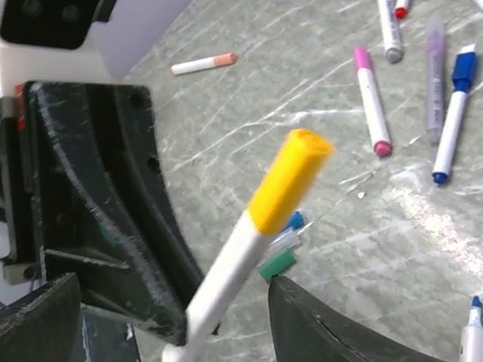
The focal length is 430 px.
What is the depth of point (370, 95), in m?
0.366
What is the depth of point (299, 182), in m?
0.115
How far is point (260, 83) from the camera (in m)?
0.486
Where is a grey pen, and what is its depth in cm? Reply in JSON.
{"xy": [437, 30], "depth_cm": 35.2}
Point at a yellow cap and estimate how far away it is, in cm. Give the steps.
Position in the image: (305, 151)
Edge pixels: (257, 228), (316, 134)
Span in pixels = √((316 − 257)² + (228 − 134)²) = 111 px
Physical span ≈ 3.1 cm
Distance = focal length × physical span ÷ span in pixels = 430 × 3.1 ÷ 111 = 12.0 cm
